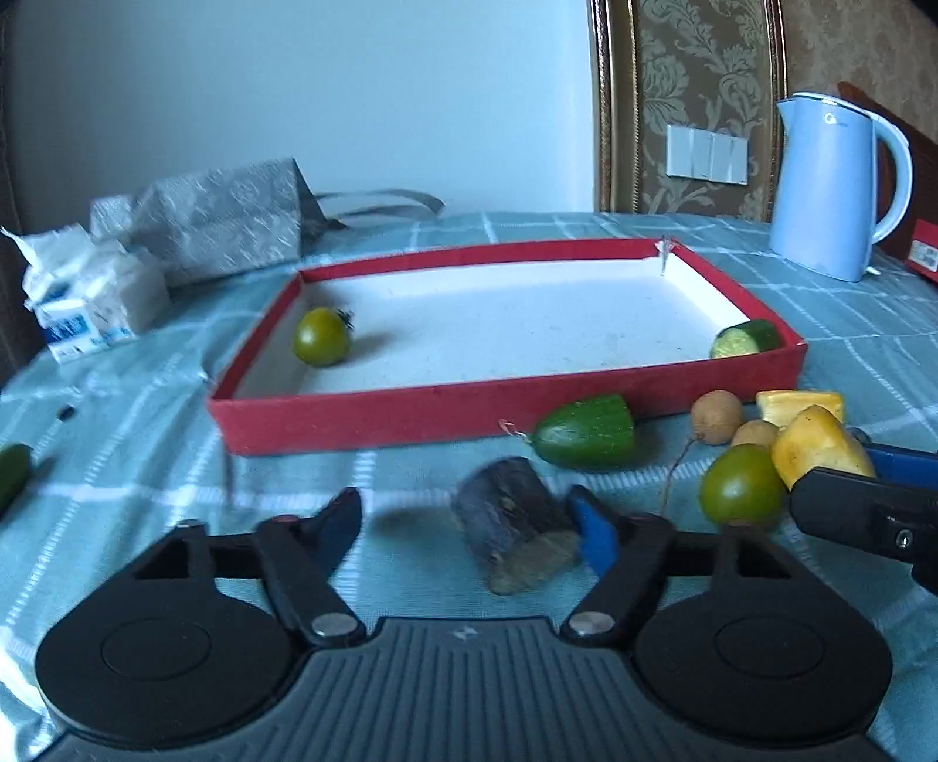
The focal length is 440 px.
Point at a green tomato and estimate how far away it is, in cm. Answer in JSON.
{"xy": [321, 336], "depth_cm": 24.7}
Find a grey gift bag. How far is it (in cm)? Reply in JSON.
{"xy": [217, 222], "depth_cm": 41.7}
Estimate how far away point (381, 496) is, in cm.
18.0
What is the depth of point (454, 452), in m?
0.198
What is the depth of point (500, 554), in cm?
12.2
